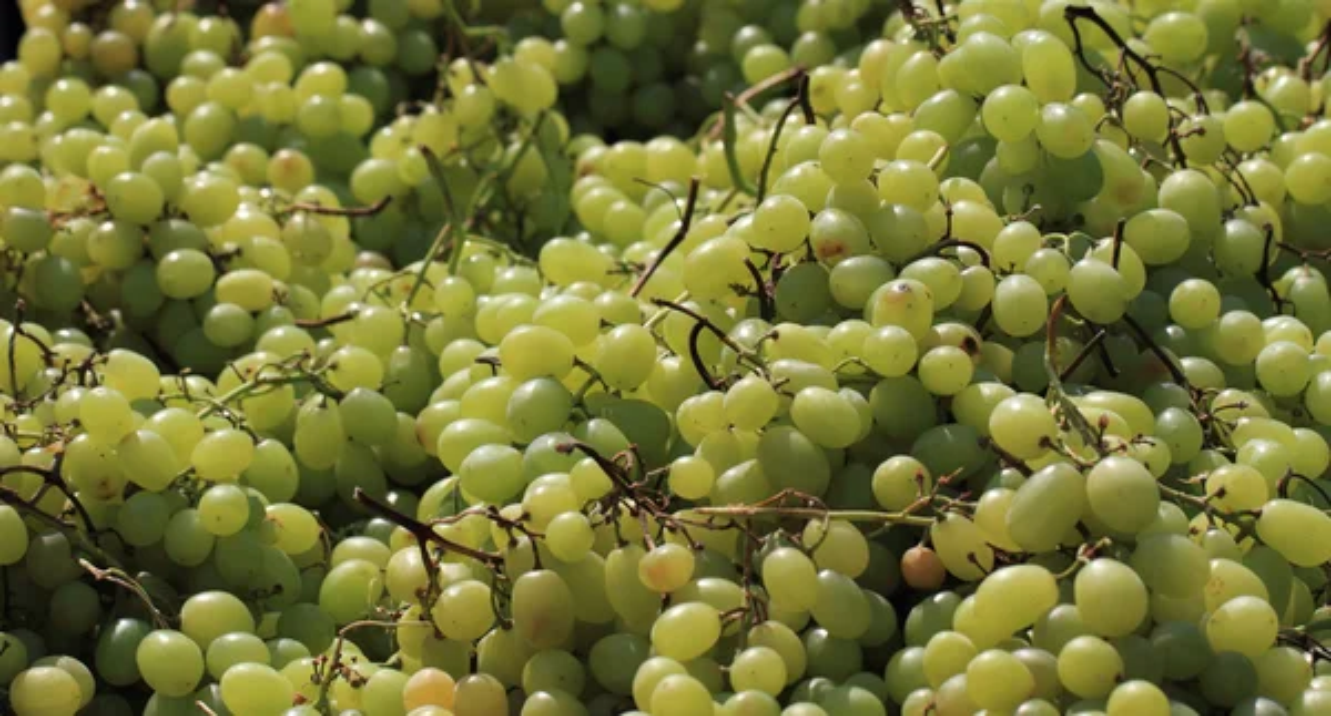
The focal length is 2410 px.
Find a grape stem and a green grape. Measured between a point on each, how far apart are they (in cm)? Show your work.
Grape stem: pixel (819, 515), depth ~ 63.4 cm
Green grape: pixel (542, 608), depth ~ 63.8 cm
Gap across the image ~ 7.7 cm
Depth gap = 63.8 - 63.4 = 0.4 cm
Straight-line distance = sqrt(gap across the image**2 + depth gap**2) = sqrt(7.7**2 + 0.4**2) = 7.7 cm
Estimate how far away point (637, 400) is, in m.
0.71
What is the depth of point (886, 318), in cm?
66.7
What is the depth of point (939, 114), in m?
0.74
